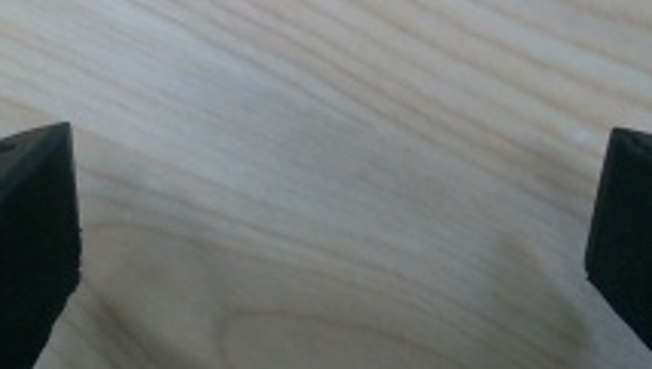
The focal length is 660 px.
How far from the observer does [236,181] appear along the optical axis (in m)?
0.117

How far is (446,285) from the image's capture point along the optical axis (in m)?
0.112

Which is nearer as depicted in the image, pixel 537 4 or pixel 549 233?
pixel 549 233

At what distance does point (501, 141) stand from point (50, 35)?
3.57 inches

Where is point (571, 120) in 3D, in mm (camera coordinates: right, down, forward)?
(45, -12, 127)

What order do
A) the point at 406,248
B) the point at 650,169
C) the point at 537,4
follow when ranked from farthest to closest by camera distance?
the point at 537,4, the point at 406,248, the point at 650,169

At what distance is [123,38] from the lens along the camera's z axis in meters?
0.129

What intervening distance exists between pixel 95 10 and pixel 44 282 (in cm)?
7.0

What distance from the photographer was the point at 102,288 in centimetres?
10.8

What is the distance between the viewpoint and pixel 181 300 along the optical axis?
0.108 metres

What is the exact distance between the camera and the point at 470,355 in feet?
0.355

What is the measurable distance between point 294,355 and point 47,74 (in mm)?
71

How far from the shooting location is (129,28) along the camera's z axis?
0.129m

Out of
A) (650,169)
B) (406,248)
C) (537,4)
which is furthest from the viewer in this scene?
(537,4)

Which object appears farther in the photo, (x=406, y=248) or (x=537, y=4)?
(x=537, y=4)

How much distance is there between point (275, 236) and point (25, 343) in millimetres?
47

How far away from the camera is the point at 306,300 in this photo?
0.110m

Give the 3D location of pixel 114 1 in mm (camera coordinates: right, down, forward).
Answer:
(-44, -38, 132)

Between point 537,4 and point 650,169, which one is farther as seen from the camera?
point 537,4

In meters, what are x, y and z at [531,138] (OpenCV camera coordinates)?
(0.037, -0.009, 0.125)

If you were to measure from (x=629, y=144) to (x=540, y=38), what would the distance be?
0.051 m

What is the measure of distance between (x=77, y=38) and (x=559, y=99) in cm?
9.5

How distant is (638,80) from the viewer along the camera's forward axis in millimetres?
132
